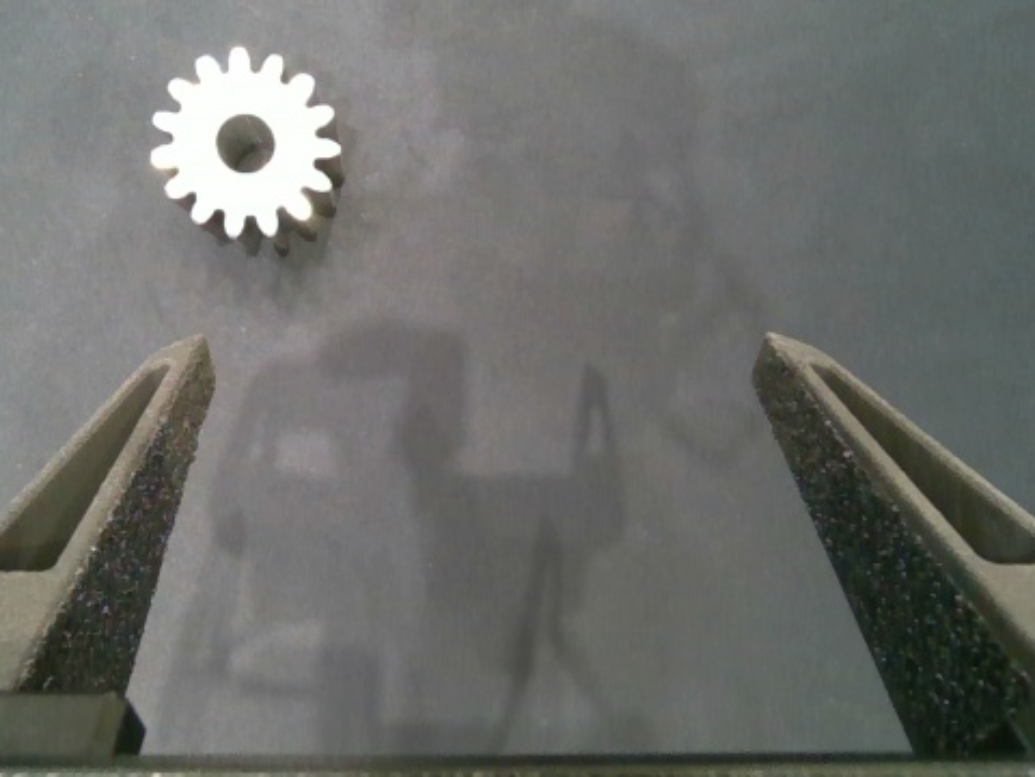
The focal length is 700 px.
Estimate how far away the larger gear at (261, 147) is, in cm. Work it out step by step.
Actual size ≈ 5.0 cm
Opposite edges: (156, 127), (338, 163)
Size in the image = √((338 − 156)² + (163 − 127)²) = 186 px
Depth = focal length × actual size ÷ size in the image = 700 × 5.0 ÷ 186 = 18.8 cm
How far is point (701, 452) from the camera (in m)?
0.24
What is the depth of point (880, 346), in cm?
23.9
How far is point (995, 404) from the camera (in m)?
0.24
